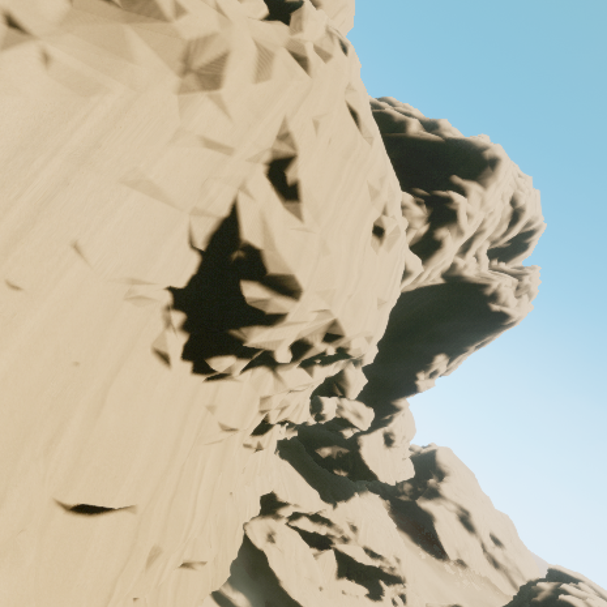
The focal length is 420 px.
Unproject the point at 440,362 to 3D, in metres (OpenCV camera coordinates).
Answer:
(15.57, 6.68, 45.85)

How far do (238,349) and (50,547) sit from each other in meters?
6.38

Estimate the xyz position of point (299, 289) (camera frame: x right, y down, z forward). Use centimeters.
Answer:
(-7, -39, 1245)

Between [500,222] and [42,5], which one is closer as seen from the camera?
[42,5]

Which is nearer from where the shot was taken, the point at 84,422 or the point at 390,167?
the point at 84,422

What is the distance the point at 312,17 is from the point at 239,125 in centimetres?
799

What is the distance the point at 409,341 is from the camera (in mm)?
42190

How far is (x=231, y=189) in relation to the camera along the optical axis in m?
11.5

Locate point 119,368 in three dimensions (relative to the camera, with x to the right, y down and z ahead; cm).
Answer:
(-428, 156, 999)

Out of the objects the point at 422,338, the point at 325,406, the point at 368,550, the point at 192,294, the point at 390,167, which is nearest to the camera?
the point at 192,294

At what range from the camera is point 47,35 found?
806cm

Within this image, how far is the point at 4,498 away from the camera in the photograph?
6.06m

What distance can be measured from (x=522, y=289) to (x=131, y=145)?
41794mm

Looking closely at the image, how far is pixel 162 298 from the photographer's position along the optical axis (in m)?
10.9

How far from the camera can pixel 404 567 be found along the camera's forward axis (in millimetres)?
51711

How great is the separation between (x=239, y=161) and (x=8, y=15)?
16.8ft

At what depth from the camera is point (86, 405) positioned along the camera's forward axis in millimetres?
9154

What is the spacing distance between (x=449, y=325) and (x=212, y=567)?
33.8m

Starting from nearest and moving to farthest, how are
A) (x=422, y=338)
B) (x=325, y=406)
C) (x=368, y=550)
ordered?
(x=325, y=406) → (x=422, y=338) → (x=368, y=550)

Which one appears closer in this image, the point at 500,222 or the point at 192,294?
the point at 192,294

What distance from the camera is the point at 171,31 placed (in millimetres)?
10236

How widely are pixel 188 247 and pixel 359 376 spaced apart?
1829cm

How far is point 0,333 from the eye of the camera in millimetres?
6969
